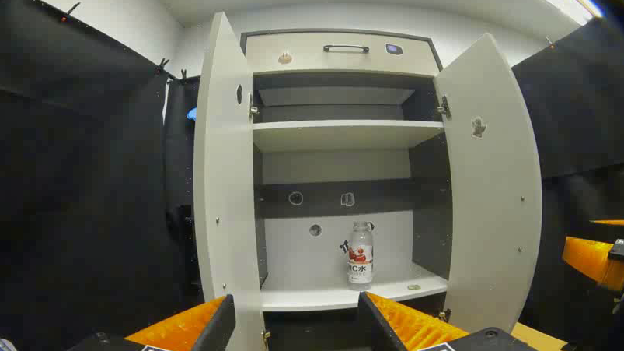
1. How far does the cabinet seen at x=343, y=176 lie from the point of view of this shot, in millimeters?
762 mm
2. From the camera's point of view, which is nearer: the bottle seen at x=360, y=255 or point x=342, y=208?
the bottle seen at x=360, y=255
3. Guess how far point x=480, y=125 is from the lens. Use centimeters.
39.9 cm
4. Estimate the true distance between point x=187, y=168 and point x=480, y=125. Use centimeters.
113.5 cm
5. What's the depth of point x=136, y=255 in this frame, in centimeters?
74.6 cm
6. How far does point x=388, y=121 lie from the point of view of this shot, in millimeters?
527 mm
